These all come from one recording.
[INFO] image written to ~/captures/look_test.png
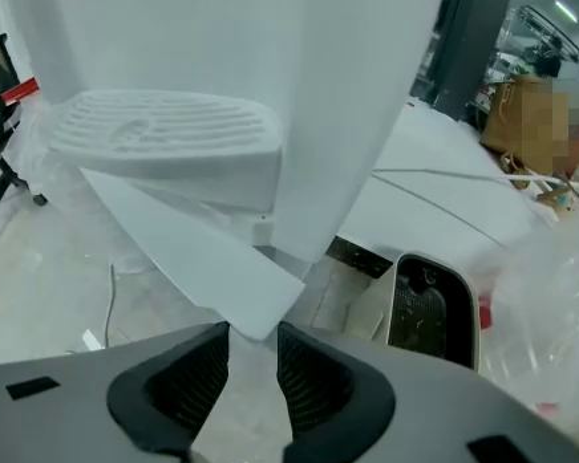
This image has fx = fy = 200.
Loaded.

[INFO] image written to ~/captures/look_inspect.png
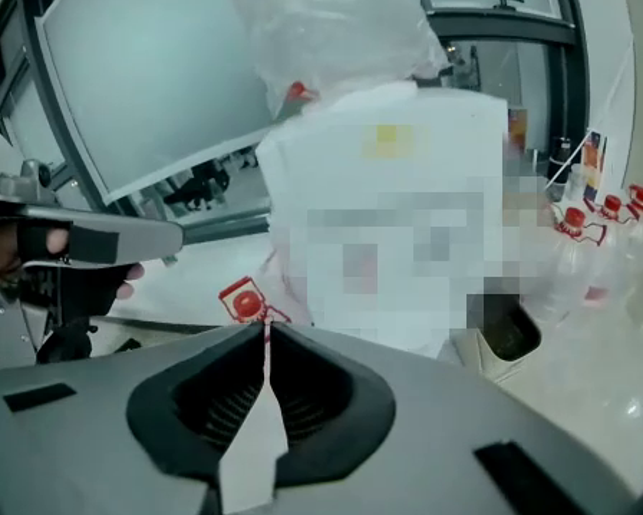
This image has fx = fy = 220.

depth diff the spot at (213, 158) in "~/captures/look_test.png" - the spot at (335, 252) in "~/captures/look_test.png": -0.50 metres
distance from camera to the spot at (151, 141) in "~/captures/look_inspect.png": 0.70 metres
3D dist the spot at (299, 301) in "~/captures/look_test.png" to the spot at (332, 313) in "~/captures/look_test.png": 0.09 metres
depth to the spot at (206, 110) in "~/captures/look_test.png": 0.07 metres
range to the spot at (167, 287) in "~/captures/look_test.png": 0.45 metres
